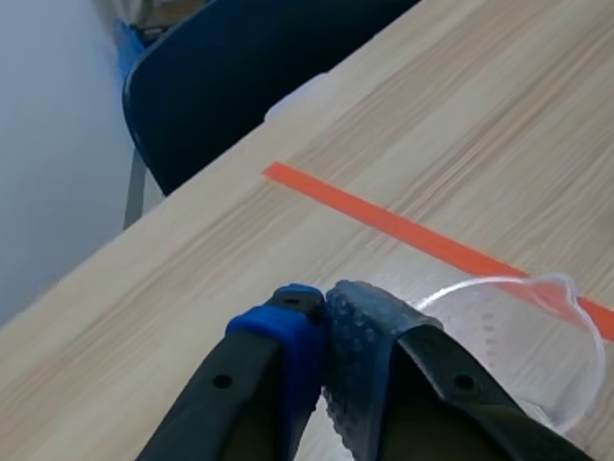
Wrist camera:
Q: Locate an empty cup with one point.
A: (516, 348)
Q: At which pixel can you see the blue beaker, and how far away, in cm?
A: I can't tell, because I don't see any blue beaker.
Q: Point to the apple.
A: I can't spot any apple.
